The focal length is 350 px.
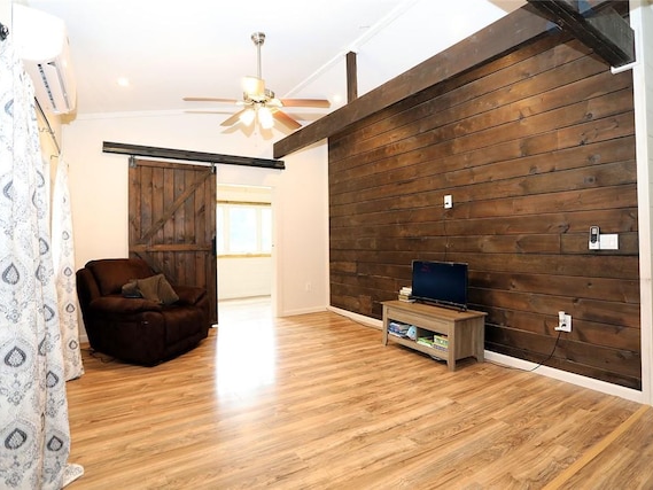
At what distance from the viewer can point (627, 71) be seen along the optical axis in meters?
2.40

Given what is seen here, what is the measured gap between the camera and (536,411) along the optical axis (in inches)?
92.2

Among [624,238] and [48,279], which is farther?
[624,238]

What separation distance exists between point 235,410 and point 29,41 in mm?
2531

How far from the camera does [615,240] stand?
2.48 m

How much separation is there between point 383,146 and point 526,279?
8.00 feet

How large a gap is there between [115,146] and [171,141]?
686 mm

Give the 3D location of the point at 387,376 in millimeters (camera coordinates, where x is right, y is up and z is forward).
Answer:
(523, -1138, 2999)

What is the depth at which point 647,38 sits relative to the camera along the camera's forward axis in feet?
7.87

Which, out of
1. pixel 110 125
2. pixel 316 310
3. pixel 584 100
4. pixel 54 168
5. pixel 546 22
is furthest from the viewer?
pixel 316 310

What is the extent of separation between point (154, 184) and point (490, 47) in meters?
4.13

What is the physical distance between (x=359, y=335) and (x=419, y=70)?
298 centimetres

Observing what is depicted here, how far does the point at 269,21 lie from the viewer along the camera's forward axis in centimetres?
283

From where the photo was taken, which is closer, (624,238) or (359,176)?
(624,238)

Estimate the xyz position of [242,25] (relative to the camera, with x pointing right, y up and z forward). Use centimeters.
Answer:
(-68, 179, 284)

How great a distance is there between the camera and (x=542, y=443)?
1.98m

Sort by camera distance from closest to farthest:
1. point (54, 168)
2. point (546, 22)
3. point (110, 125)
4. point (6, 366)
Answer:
point (6, 366) < point (546, 22) < point (54, 168) < point (110, 125)

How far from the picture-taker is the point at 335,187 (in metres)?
5.65

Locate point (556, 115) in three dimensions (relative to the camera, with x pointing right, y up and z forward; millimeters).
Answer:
(1844, 1042, 2801)

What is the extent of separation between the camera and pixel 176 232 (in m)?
4.77

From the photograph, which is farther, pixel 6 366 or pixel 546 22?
pixel 546 22

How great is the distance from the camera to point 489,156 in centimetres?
330

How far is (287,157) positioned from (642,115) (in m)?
4.29
